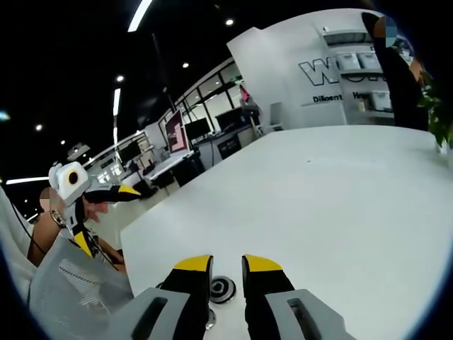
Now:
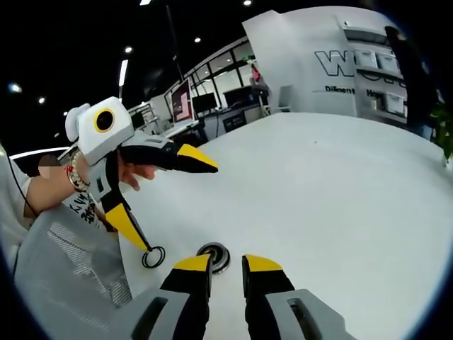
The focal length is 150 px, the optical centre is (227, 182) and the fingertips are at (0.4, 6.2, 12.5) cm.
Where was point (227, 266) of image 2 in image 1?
[234, 296]
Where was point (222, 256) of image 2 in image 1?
[228, 287]
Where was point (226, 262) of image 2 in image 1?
[232, 293]
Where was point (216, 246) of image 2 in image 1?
[222, 279]
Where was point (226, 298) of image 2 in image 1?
[232, 322]
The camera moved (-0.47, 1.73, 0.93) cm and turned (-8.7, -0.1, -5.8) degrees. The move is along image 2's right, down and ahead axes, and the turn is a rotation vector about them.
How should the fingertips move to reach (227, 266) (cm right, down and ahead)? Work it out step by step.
Match in image 1: (234, 296)
Lens distortion: too large to triangulate
Depth by eye: about 16.8 cm
Right of the camera: about -0.1 cm
Down from the camera: about 10.6 cm
Offset = (right, down, depth) - fingertips = (-0.1, 10.6, 16.8) - (0.4, 6.2, 12.5) = (-0.5, 4.4, 4.3) cm
Would the fingertips close on that exact spot? no
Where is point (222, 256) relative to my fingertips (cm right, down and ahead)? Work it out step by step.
Match in image 1: (228, 287)
Lens distortion: too large to triangulate
Depth by eye: about 16.6 cm
Right of the camera: about -0.6 cm
Down from the camera: about 8.9 cm
Offset = (right, down, depth) - fingertips = (-0.6, 8.9, 16.6) - (0.4, 6.2, 12.5) = (-1.0, 2.7, 4.1) cm
Would the fingertips close on that exact spot? no
